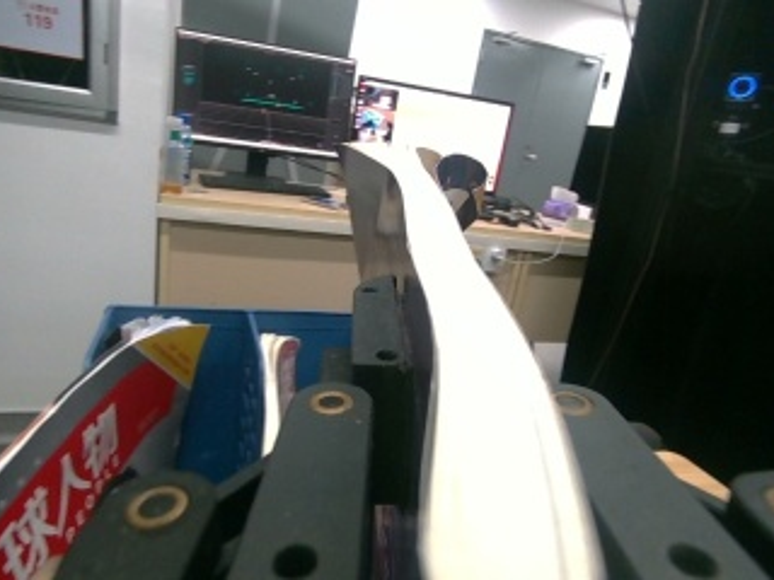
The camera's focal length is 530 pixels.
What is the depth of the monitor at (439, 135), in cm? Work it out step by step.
Physical size ≈ 61.3 cm
Opposite edges: (353, 119), (505, 148)
Size in the image = √((505 − 353)² + (148 − 119)²) = 155 px
Depth = focal length × physical size ÷ size in the image = 530 × 61.3 ÷ 155 = 209.6 cm
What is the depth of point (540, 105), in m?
5.352
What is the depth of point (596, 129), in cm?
236.5
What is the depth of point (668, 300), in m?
1.608
